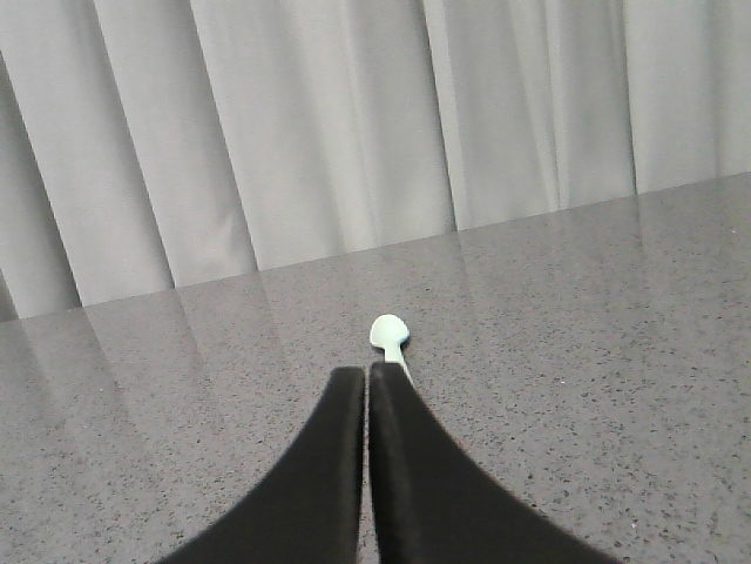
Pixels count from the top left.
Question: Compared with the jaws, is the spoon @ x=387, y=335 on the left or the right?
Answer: right

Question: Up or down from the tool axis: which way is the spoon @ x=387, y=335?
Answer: down

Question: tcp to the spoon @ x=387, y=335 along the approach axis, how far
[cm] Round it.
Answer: about 32 centimeters

